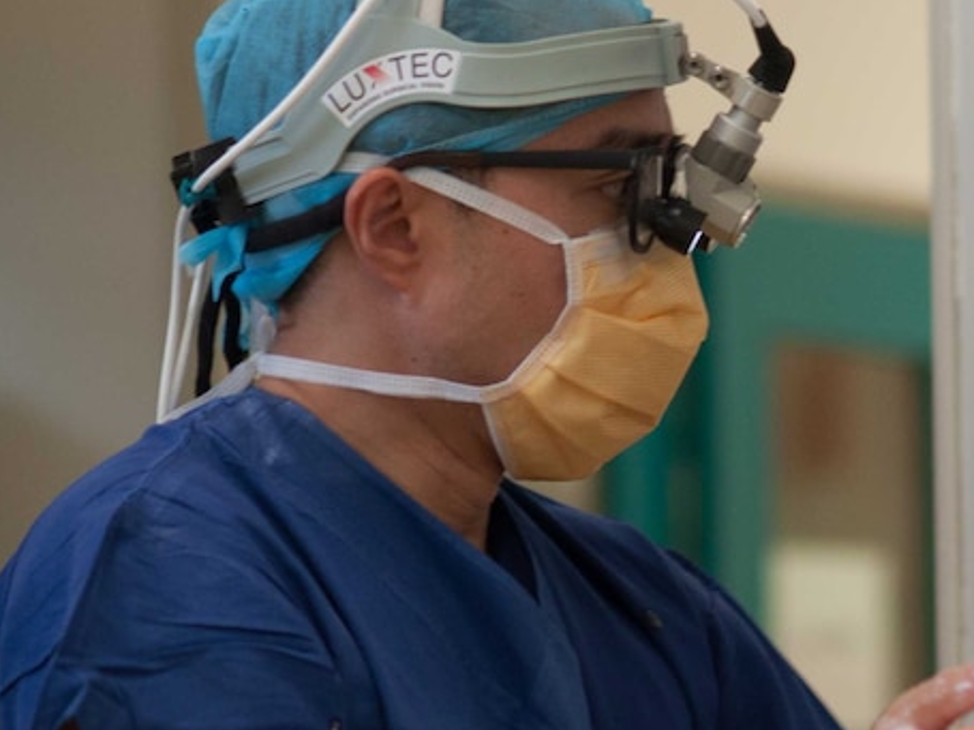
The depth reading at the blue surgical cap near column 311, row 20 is 1.48 metres.
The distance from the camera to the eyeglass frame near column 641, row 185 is 1.49 metres.
